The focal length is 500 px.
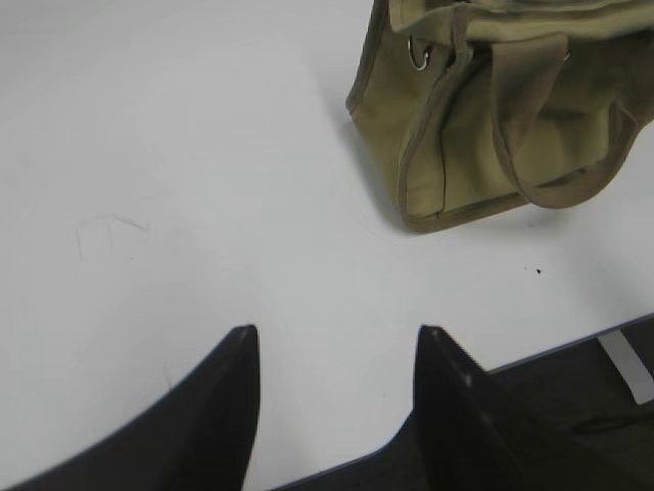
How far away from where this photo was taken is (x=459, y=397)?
0.286ft

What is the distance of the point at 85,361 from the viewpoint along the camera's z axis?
20.4 centimetres

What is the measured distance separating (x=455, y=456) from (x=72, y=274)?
195 millimetres

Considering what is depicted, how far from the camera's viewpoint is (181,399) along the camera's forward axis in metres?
0.08

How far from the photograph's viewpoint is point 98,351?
0.675ft

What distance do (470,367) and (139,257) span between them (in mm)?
178

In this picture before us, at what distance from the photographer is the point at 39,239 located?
237 mm

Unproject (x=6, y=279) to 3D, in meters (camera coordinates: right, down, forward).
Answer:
(-0.142, 0.023, 0.225)

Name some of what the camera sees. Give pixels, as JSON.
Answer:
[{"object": "metal ring", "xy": [419, 54]}, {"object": "bag", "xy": [461, 112]}]

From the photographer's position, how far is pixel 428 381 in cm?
10.5

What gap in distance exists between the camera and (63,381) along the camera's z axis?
0.20 metres

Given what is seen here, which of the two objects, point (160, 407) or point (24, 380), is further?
point (24, 380)

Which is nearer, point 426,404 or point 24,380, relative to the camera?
point 426,404

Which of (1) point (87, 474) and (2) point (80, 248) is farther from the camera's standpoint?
(2) point (80, 248)

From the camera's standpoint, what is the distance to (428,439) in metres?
0.10

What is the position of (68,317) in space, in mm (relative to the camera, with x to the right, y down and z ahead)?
(-109, 38, 214)

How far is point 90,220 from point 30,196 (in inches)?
1.41

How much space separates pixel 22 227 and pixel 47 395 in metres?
0.09
